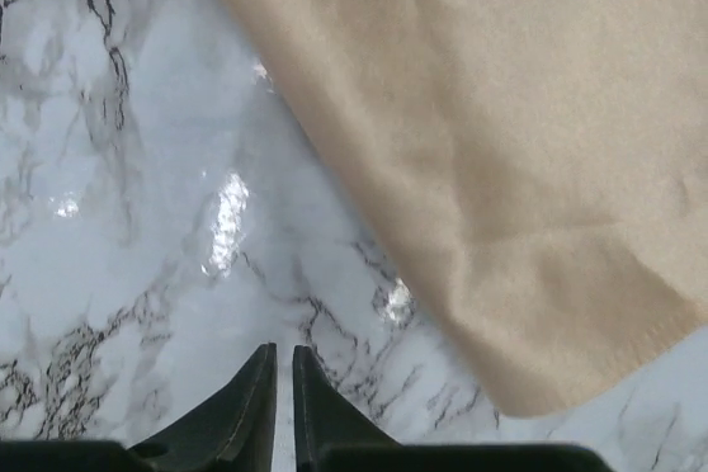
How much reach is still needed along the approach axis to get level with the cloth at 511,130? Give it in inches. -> Around 1.6 inches forward.
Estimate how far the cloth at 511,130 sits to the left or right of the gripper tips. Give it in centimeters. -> Probably 6.3 centimeters right.
